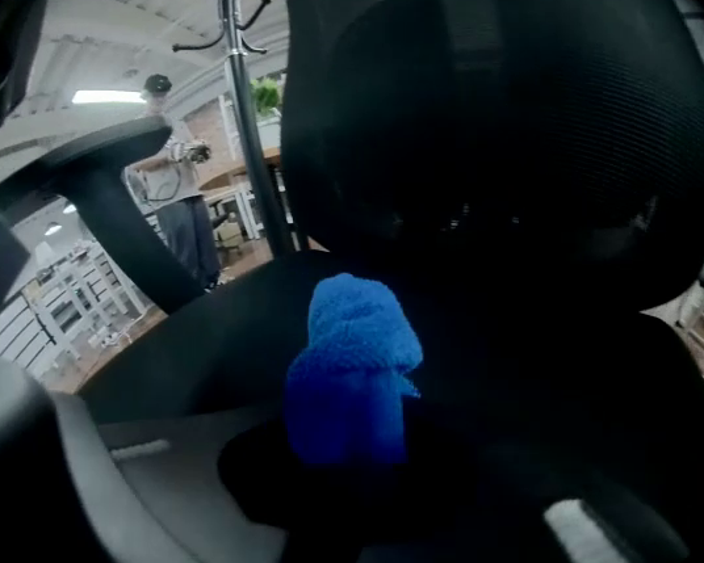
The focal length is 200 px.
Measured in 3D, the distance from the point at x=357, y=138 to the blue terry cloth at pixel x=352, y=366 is 0.19 m.
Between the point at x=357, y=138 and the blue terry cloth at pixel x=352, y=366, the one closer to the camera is the blue terry cloth at pixel x=352, y=366.
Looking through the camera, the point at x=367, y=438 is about 0.06 m away.
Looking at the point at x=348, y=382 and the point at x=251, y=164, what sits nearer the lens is the point at x=348, y=382.
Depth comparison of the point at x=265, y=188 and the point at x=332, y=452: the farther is the point at x=265, y=188.
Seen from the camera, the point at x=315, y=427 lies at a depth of 0.06 m.
